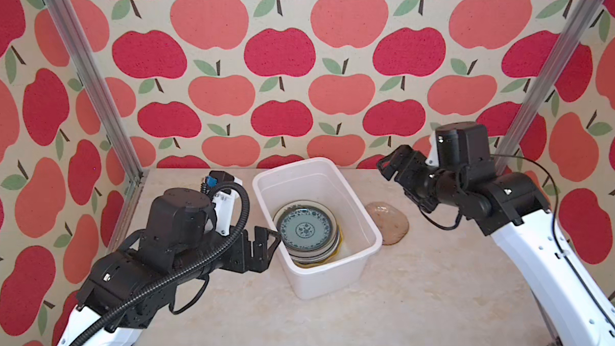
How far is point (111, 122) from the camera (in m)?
1.088
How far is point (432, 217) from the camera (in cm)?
112.4
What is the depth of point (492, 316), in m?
0.926
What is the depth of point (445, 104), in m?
1.088
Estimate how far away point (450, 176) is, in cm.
56.7
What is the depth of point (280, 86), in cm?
104.6
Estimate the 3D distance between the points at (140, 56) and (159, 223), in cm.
70.8
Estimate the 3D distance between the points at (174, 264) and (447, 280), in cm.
77.4
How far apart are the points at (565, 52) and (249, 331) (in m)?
1.039
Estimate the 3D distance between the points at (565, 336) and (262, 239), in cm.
39.8
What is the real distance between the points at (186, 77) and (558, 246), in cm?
92.6
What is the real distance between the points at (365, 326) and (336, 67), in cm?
67.6
